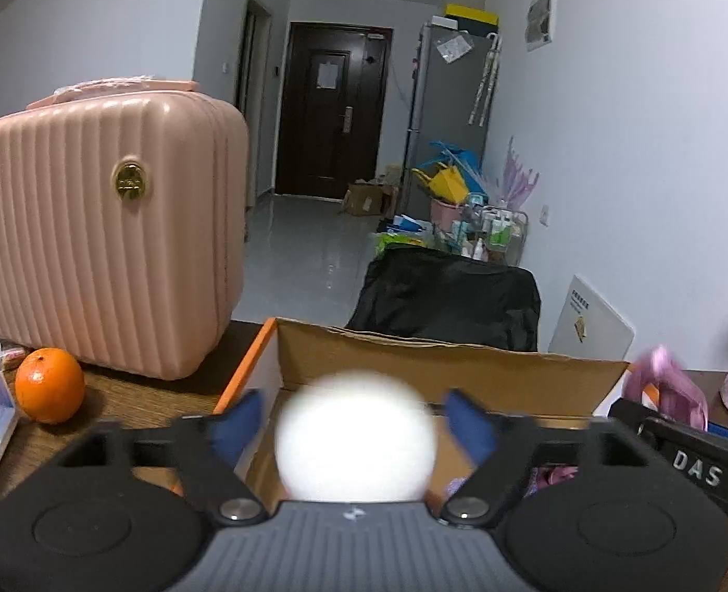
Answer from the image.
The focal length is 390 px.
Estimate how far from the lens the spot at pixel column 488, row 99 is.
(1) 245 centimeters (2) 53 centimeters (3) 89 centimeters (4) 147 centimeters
1
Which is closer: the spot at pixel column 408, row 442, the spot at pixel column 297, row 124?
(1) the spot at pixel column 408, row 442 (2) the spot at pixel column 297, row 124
1
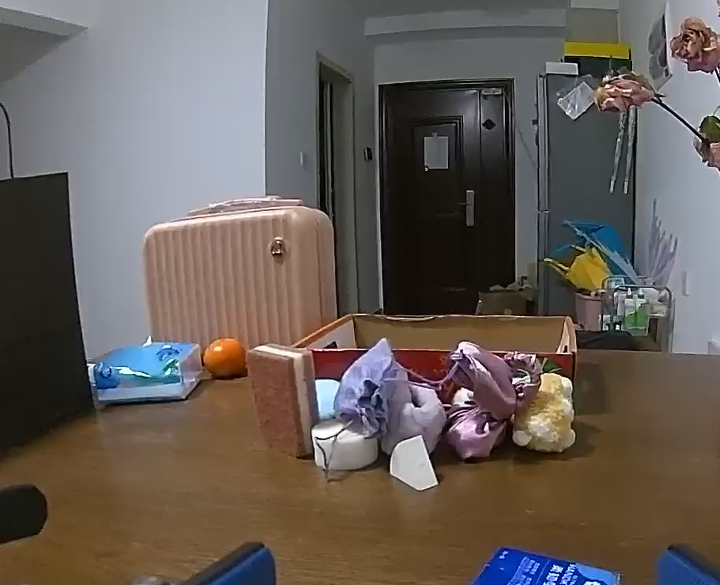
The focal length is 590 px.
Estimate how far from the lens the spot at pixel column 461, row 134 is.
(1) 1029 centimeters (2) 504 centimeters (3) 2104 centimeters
2
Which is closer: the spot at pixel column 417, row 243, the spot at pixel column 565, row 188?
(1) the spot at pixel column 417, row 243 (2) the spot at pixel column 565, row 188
2
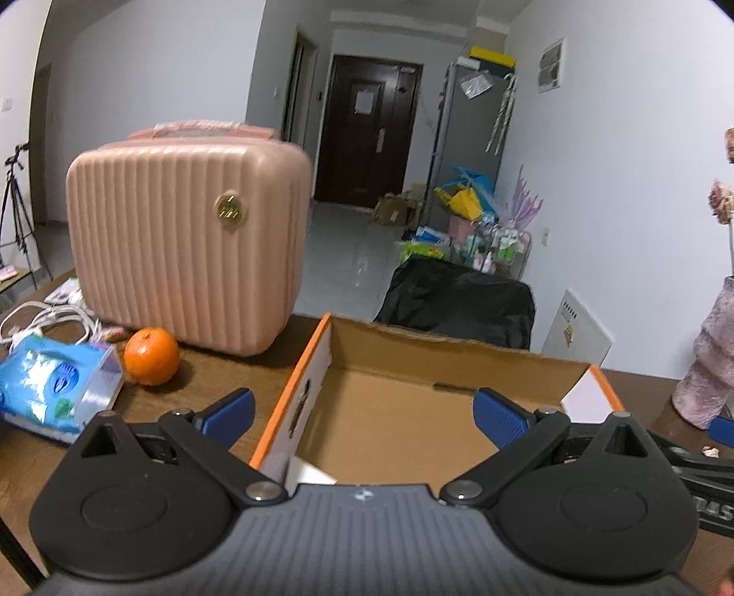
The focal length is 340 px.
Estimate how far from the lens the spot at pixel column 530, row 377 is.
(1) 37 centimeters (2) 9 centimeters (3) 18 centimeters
1
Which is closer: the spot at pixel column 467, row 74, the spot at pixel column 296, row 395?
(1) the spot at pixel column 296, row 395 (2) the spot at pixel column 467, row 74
1
